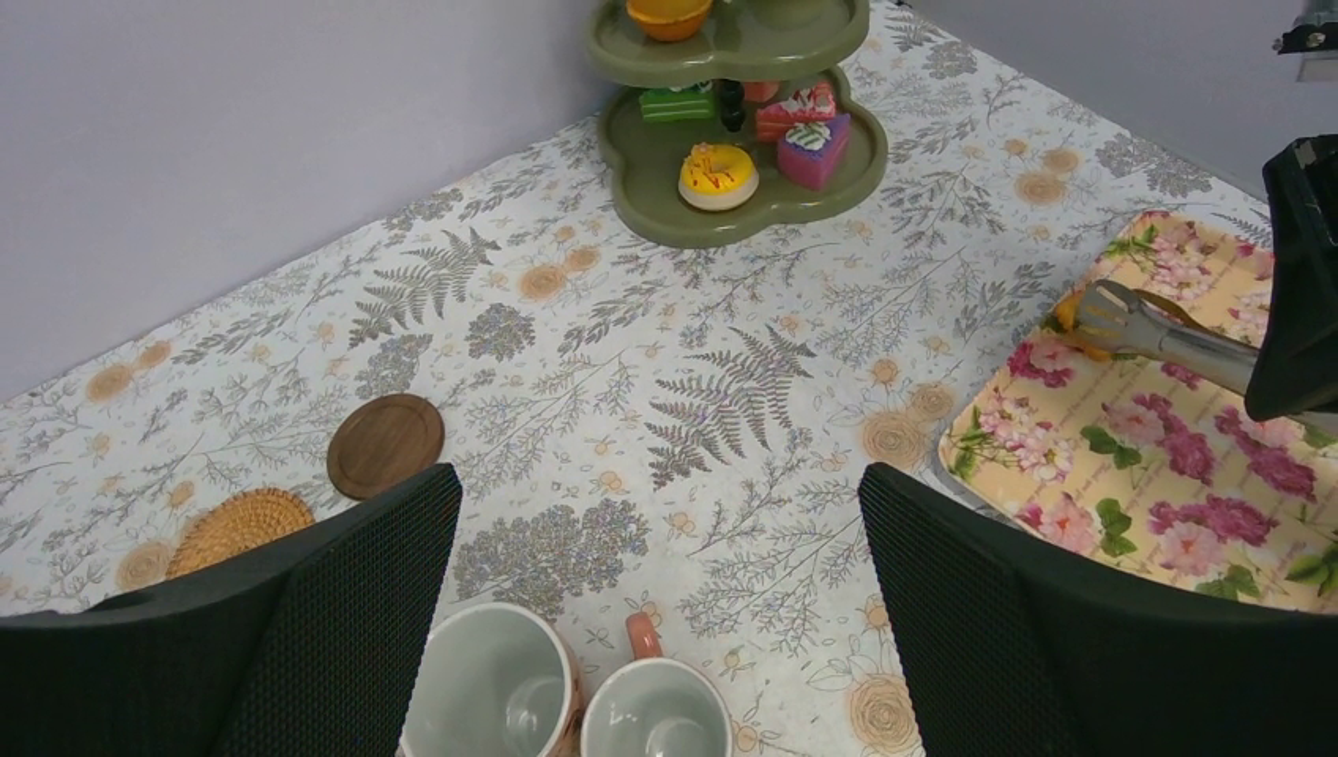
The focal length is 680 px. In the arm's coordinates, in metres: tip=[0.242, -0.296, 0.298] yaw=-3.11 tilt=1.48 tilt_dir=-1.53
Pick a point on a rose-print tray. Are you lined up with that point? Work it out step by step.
Rose-print tray: at (1117, 453)
Where the gripper would land if lowered vertically: (725, 705)
Error right in the picture ≈ 0.258 m
Error up in the picture ≈ 0.140 m
Picture right, in the arm's axes = (cos(yaw), sin(yaw)) = (cos(-3.11), sin(-3.11)) = (-1.000, -0.032)
Picture up, in the arm's axes = (-sin(yaw), cos(yaw)) = (0.032, -1.000)
Move = error right · picture right + error up · picture up = 0.258 · (-1.000, -0.032) + 0.140 · (0.032, -1.000) = (-0.254, -0.148) m
Target = tip + move = (0.242, -0.296) + (-0.254, -0.148) = (-0.012, -0.444) m
Length of the move = √((-0.254)² + (-0.148)²) = 0.294 m
Lined up (within 0.02 m)? 0.294 ≥ 0.02, so no
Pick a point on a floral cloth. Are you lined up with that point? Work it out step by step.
Floral cloth: at (676, 390)
Where the gripper would land if lowered vertically: (725, 705)
Error right in the picture ≈ -0.027 m
Error up in the picture ≈ 0.216 m
Picture right, in the arm's axes = (cos(yaw), sin(yaw)) = (cos(-3.11), sin(-3.11)) = (-1.000, -0.032)
Picture up, in the arm's axes = (-sin(yaw), cos(yaw)) = (0.032, -1.000)
Move = error right · picture right + error up · picture up = -0.027 · (-1.000, -0.032) + 0.216 · (0.032, -1.000) = (0.034, -0.215) m
Target = tip + move = (0.242, -0.296) + (0.034, -0.215) = (0.276, -0.511) m
Length of the move = √(0.034² + (-0.215)²) = 0.218 m
Lined up (within 0.02 m)? 0.218 ≥ 0.02, so no
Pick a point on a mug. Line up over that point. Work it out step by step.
Mug: at (494, 705)
Where the gripper would land if lowered vertically: (725, 705)
Error right in the picture ≈ -0.127 m
Error up in the picture ≈ -0.001 m
Picture right, in the arm's axes = (cos(yaw), sin(yaw)) = (cos(-3.11), sin(-3.11)) = (-1.000, -0.032)
Picture up, in the arm's axes = (-sin(yaw), cos(yaw)) = (0.032, -1.000)
Move = error right · picture right + error up · picture up = -0.127 · (-1.000, -0.032) + (-0.001) · (0.032, -1.000) = (0.127, 0.005) m
Target = tip + move = (0.242, -0.296) + (0.127, 0.005) = (0.369, -0.291) m
Length of the move = √(0.127² + 0.005²) = 0.127 m
Already lined up (within 0.02 m)? 0.127 ≥ 0.02, so no
